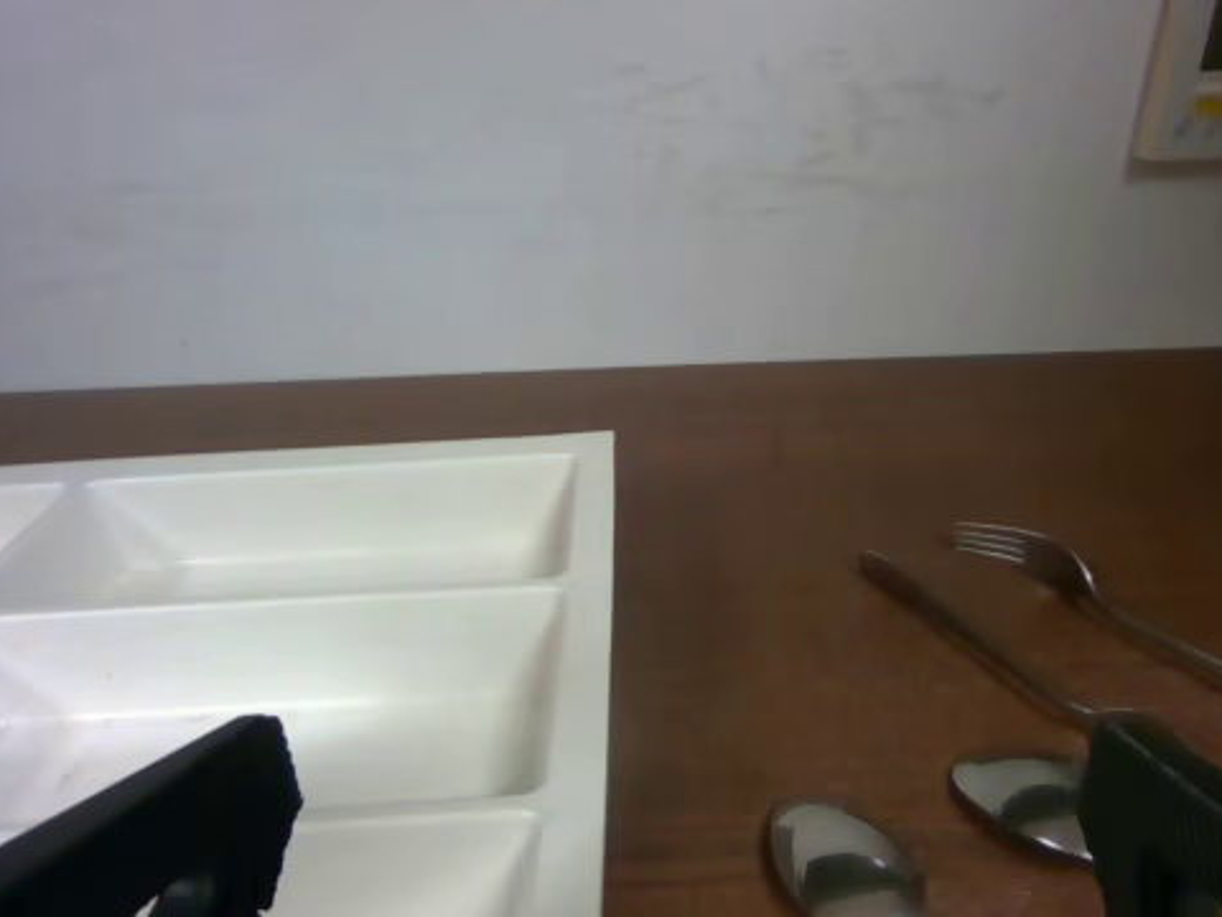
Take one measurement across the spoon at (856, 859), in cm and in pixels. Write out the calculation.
Physical size ≈ 4.6 cm
Endpoints: (772, 859), (912, 859)
Size in pixels = 912 - 772 = 140 px
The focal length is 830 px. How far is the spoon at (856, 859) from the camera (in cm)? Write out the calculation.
Distance = focal length · physical size / size in pixels = 830 · 4.6 / 140 = 27.3 cm
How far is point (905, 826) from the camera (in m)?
0.279
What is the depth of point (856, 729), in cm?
31.5
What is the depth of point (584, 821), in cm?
21.7
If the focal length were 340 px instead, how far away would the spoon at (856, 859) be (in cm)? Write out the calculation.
Distance = focal length · physical size / size in pixels = 340 · 4.6 / 140 = 11.2 cm
